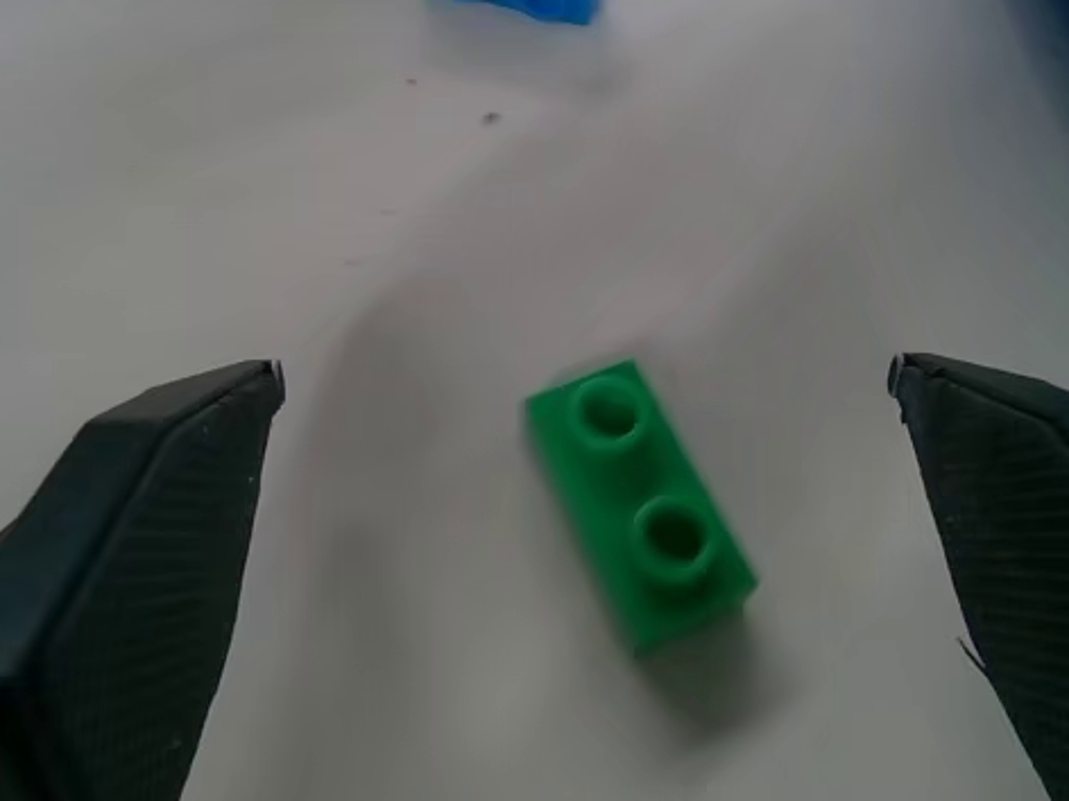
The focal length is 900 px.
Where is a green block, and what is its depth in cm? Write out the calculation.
Position in the image: (669, 564)
Opposite edges: (577, 380), (699, 625)
Apparent size = √((699 - 577)² + (625 - 380)²) = 274 px
Physical size ≈ 3.2 cm
Distance from the camera = focal length · physical size / apparent size = 900 · 3.2 / 274 = 10.5 cm
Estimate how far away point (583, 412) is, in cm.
11.0
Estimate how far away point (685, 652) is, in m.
0.099
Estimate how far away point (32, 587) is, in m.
0.058
